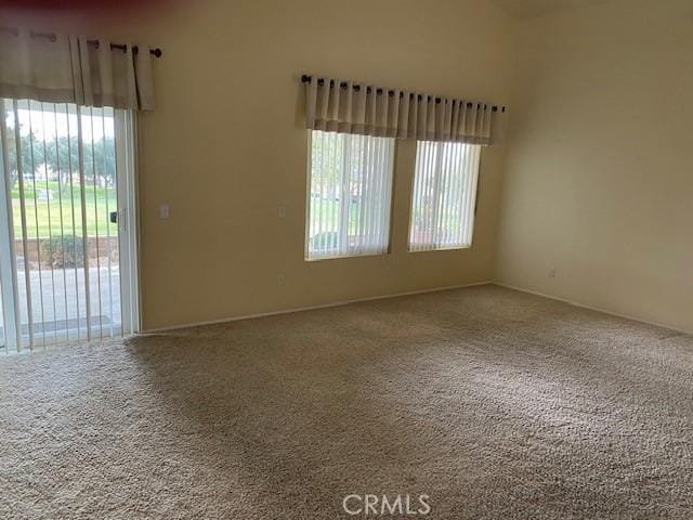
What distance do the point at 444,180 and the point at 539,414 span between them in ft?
10.6

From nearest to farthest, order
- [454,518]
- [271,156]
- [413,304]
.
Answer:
[454,518] < [271,156] < [413,304]

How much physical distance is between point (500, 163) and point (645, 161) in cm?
165

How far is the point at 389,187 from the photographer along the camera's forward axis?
196 inches

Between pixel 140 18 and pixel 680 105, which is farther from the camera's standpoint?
pixel 680 105

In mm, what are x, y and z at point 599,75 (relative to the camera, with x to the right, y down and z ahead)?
(2632, -1922, 4852)

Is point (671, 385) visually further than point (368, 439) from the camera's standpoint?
Yes

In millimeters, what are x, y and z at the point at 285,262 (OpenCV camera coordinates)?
(-586, 26, 4465)

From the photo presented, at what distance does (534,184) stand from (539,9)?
1.93 m

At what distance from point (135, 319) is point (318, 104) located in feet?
7.98

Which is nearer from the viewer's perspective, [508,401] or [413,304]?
[508,401]

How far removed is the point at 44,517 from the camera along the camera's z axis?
1846 millimetres

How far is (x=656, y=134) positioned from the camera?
447 centimetres

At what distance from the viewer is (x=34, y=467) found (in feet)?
7.00

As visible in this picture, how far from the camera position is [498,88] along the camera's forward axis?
18.3 feet

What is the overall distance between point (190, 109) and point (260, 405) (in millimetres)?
2388

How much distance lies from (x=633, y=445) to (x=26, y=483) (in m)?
2.98

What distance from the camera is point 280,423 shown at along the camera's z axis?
2.58 meters

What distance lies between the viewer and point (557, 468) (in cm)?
229

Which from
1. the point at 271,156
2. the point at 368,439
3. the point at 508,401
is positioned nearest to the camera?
the point at 368,439

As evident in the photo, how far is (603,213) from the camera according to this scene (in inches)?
195

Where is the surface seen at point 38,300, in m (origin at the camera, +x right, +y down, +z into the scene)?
(-2.22, 0.29, 3.35)

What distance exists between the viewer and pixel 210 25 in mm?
3689
